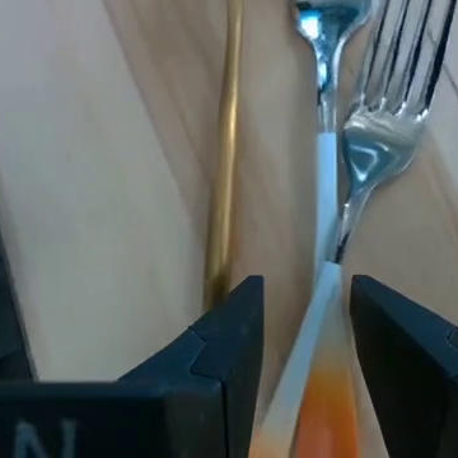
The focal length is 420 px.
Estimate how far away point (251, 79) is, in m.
0.124
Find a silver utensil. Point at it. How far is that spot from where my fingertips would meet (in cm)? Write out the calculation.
Where the fingertips would meet: pixel (318, 296), depth ~ 10.9 cm
Silver utensil: pixel (391, 106), depth ~ 11.3 cm
Forward = object depth - fingertip depth = 11.3 - 10.9 = 0.4 cm
Right of the fingertips ~ 2.0 cm
Down from the fingertips ~ -5.1 cm
Distance = sqrt(forward**2 + right**2 + down**2) = sqrt(0.4**2 + 2.0**2 + (-5.1)**2) = 5.5 cm
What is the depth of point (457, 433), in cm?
6.0
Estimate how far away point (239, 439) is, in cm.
6.8
